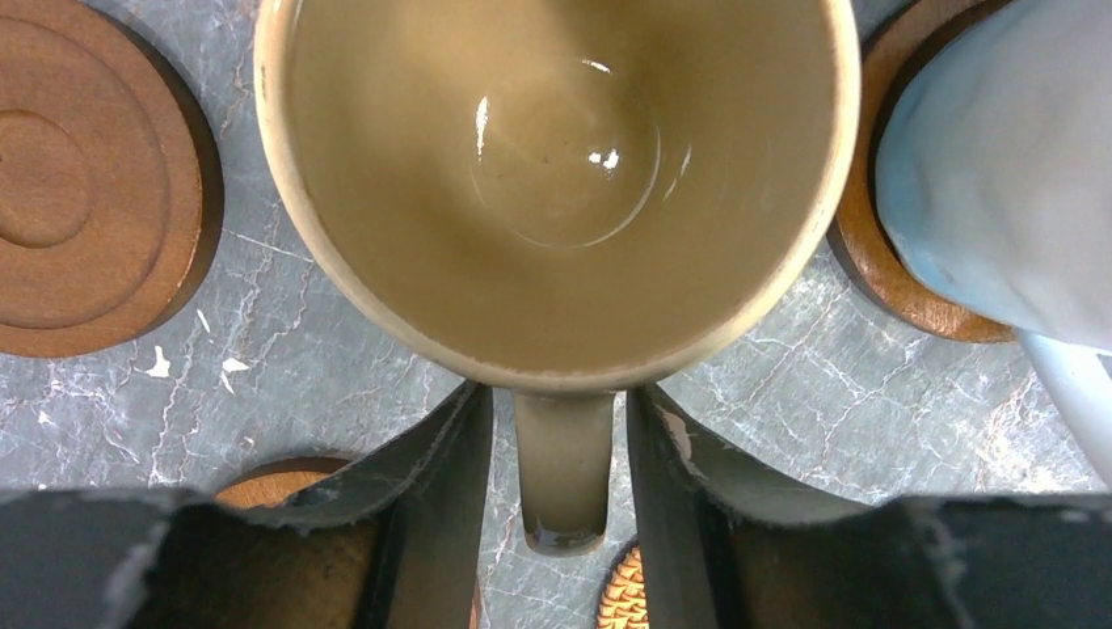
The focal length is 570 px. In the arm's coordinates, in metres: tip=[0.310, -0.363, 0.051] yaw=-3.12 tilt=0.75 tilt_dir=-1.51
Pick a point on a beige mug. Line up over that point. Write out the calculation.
Beige mug: at (561, 163)
Where the gripper would land: (557, 387)
Offset right in the image ≈ 0.001 m
Offset up in the image ≈ 0.059 m
Image right, in the arm's axes = (cos(yaw), sin(yaw)) = (cos(-3.12), sin(-3.12)) = (-1.000, -0.022)
Image up, in the arm's axes = (-sin(yaw), cos(yaw)) = (0.022, -1.000)
Move = offset right × image right + offset up × image up = 0.001 × (-1.000, -0.022) + 0.059 × (0.022, -1.000) = (0.000, -0.059) m
Target = tip + move = (0.310, -0.363) + (0.000, -0.059) = (0.310, -0.422) m
Length of the move = √(0.000² + (-0.059)²) = 0.059 m
Already lined up (within 0.02 m)? 0.059 ≥ 0.02, so no
